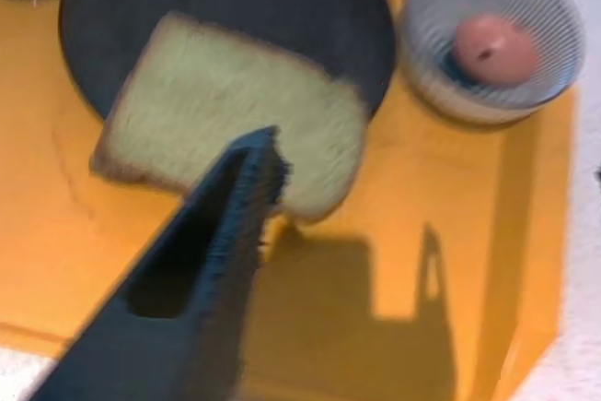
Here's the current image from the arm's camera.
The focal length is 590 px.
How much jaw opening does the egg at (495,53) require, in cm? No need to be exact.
It measures about 6 centimeters.
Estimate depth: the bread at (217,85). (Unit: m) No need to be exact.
Around 0.33 meters.
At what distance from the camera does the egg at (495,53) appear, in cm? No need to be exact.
I'd say 37 centimeters.
